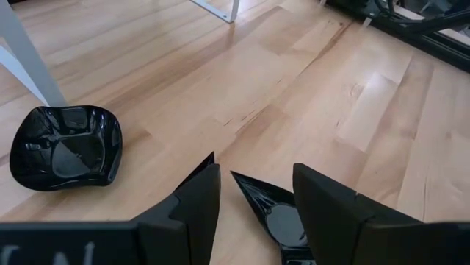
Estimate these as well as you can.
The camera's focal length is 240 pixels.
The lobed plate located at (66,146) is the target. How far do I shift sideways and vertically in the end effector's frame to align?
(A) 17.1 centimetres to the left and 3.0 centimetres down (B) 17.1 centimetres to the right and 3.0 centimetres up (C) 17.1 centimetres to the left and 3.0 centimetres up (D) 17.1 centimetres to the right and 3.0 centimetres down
(A) 17.1 centimetres to the left and 3.0 centimetres down
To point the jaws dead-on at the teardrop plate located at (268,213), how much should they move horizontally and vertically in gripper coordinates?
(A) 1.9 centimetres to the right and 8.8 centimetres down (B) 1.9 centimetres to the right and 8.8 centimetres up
(A) 1.9 centimetres to the right and 8.8 centimetres down
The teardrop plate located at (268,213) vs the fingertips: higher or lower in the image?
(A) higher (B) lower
(B) lower
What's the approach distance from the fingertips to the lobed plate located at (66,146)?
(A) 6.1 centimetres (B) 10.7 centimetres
(B) 10.7 centimetres
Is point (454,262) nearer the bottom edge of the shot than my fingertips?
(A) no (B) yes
(B) yes
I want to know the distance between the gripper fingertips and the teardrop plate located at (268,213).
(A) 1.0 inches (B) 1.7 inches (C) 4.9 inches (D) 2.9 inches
(C) 4.9 inches
